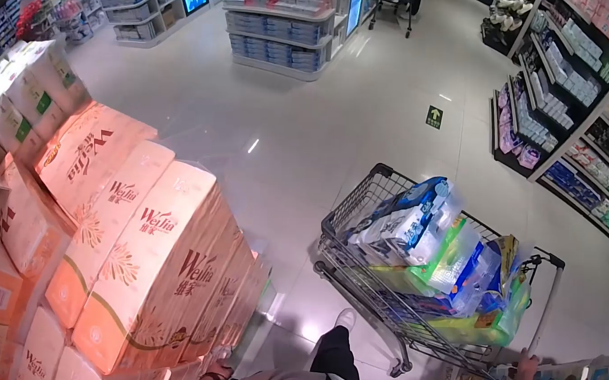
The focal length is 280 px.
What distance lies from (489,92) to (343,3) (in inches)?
69.45

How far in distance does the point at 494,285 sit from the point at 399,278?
0.264m

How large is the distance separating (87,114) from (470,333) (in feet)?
3.902

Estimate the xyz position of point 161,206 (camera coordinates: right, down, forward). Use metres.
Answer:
(-0.203, 0.021, 0.356)

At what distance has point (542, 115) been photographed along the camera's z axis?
1.455m

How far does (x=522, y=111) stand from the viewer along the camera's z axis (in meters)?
1.663

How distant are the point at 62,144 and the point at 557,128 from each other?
8.741 ft

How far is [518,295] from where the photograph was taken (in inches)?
22.06

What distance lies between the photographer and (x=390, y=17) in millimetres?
3024

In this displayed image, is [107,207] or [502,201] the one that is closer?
[107,207]

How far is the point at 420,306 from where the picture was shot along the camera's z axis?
0.715 m

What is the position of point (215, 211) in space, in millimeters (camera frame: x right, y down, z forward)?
(-139, 32, 416)

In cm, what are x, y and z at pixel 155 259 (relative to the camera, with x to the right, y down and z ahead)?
(-19.6, 8.9, 31.9)

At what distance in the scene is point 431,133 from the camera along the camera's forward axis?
2090mm

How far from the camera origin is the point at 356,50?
253.7 centimetres

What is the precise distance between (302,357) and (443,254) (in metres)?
1.096

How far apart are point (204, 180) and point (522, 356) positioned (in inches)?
36.10

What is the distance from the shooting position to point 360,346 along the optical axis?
1.348 m

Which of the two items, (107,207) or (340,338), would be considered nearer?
(107,207)

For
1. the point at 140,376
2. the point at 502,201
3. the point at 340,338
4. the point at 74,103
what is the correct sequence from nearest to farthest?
the point at 140,376, the point at 74,103, the point at 340,338, the point at 502,201

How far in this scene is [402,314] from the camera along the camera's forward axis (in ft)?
2.747

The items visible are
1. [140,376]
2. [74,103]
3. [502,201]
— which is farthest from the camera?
[502,201]
